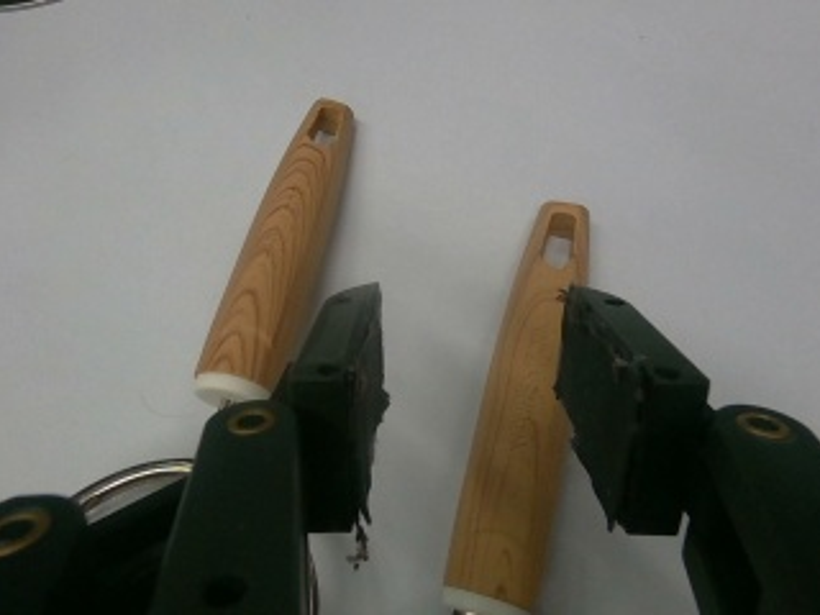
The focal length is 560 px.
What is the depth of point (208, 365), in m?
0.143
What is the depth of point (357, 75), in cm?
23.0
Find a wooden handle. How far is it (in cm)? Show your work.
Pixel: (260, 313)
Edge pixels: (244, 241), (318, 270)
Span in the image = sqrt((318 - 244)^2 + (270 - 241)^2) = 79 px
Actual span: about 2.3 cm
Depth = focal length * actual span / span in the image = 560 * 2.3 / 79 = 16.3 cm
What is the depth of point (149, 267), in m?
0.193
